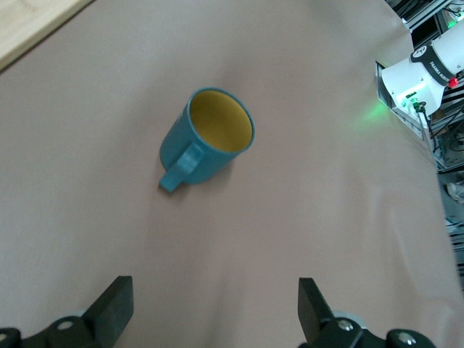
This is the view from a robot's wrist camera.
If someone blew on the wooden board @ 27,21 from the side facing away from the middle of the photo, which way would it drift in the image, right or left?
Options: right | left
right
Which image direction, left or right, takes a centred tool away from the wooden board @ 27,21?
Options: right | left
right
